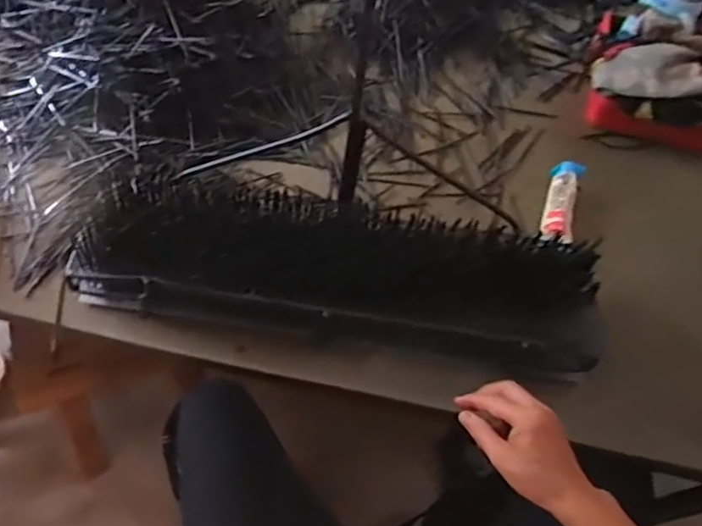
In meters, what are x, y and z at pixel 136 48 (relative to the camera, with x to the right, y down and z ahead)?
(-0.310, -0.307, 0.829)

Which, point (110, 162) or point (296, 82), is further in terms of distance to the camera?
point (296, 82)

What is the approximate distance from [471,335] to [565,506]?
208mm

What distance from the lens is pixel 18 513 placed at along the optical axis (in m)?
1.084

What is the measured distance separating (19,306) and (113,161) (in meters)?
0.242

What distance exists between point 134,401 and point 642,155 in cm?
98.5

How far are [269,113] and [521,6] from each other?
53.9 cm

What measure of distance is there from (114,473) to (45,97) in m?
0.719

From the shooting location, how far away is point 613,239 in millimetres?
1191

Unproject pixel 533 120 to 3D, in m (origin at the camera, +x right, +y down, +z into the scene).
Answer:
(0.277, -0.221, 0.978)

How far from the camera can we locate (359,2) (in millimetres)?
1050

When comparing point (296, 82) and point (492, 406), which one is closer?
point (492, 406)

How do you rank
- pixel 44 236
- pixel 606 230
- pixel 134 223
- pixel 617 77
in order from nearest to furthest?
pixel 134 223 < pixel 44 236 < pixel 617 77 < pixel 606 230

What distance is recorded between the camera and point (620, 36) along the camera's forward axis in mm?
1047

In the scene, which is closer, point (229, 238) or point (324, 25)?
point (229, 238)

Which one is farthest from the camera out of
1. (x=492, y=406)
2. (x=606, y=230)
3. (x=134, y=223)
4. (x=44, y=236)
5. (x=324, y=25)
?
(x=606, y=230)

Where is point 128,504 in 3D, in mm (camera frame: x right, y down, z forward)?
(-436, 472, 1106)

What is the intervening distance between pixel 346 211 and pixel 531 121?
1.367ft

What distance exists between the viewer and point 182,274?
68.3 centimetres

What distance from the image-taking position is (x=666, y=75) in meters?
0.992

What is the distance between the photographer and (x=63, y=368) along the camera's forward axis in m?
0.960

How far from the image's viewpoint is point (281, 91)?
92.7cm

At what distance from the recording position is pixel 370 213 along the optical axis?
0.695 meters
